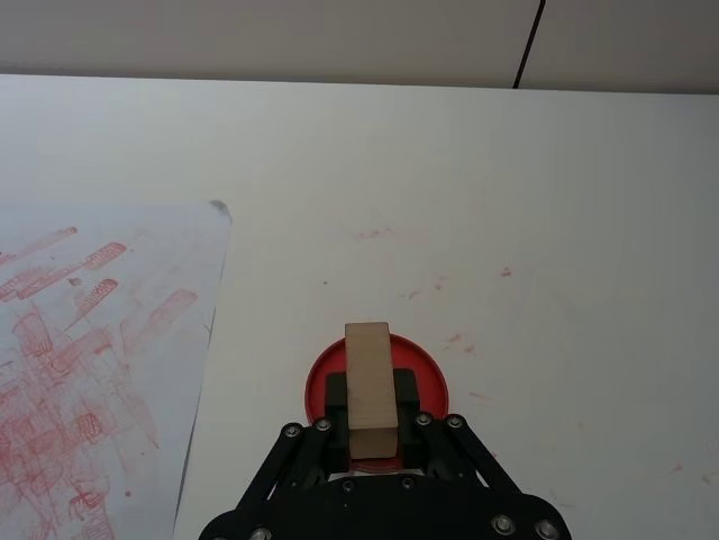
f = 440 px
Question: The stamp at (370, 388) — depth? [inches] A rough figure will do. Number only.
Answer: 6

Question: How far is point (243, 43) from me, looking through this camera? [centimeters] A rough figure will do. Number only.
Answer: 36

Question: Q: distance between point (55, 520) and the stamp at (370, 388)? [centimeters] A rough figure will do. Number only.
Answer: 13

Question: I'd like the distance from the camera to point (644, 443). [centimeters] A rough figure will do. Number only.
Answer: 20

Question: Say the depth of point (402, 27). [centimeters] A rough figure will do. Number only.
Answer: 35

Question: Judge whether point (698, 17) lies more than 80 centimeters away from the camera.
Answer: No.

